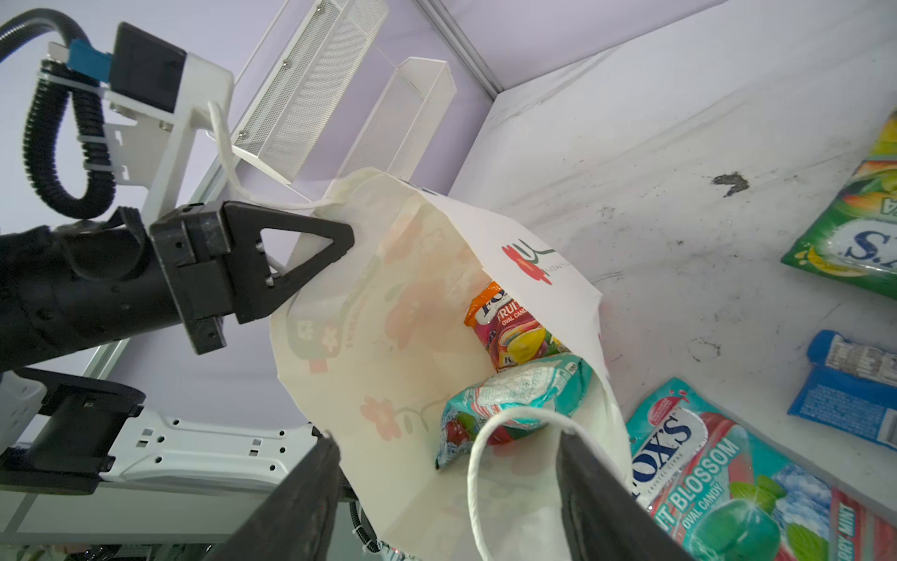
1. Would an arrow drawn from the gripper pointing toward the teal packet at (514, 393) aim to the right or left?
A: left
B: right
B
2. A gripper starting at the camera moves straight at a fixed speed. Which of the orange-pink packet at (509, 330) or the teal packet at (514, 393) takes less time to reach?
A: the orange-pink packet
B: the teal packet
B
